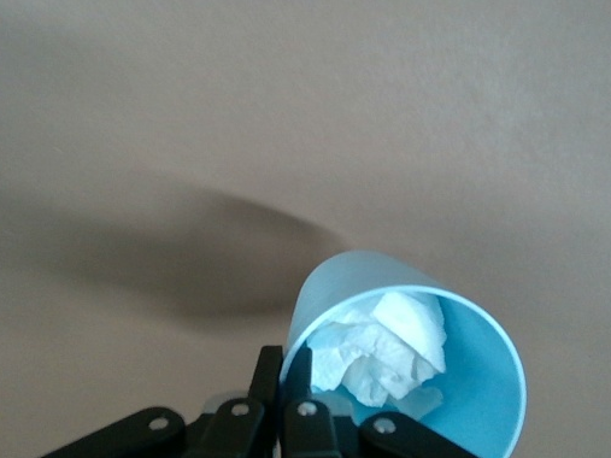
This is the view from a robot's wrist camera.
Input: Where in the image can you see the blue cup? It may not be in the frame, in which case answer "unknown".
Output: column 477, row 385
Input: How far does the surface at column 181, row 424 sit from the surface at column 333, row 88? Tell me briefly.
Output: 16.5 cm or so.
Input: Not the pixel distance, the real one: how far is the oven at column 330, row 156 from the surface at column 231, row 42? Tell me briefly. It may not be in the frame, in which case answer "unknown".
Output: unknown
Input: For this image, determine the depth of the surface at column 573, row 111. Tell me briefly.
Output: The surface at column 573, row 111 sits about 24.4 cm away.
